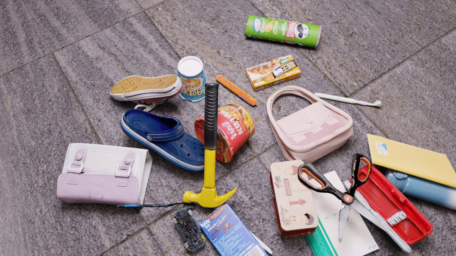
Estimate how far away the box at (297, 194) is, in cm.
78.4
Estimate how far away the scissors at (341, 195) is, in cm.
74.1
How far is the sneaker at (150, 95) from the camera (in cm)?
93.0
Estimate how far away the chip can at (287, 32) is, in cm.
104.4
